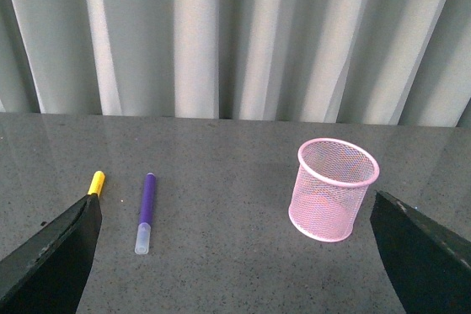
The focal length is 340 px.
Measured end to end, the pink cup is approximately 12.5 centimetres.
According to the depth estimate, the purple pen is 43.1 centimetres from the camera.
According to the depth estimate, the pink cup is 42.7 centimetres from the camera.
